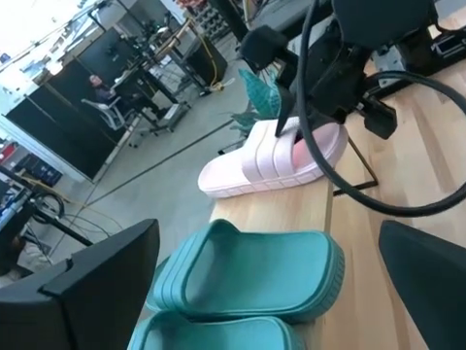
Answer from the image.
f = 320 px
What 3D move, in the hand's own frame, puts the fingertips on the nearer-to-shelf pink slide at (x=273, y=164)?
right by 26 mm, then down by 59 mm, then forward by 267 mm

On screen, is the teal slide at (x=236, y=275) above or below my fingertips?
below

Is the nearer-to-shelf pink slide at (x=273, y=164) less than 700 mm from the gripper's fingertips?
yes

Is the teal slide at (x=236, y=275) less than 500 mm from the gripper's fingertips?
yes

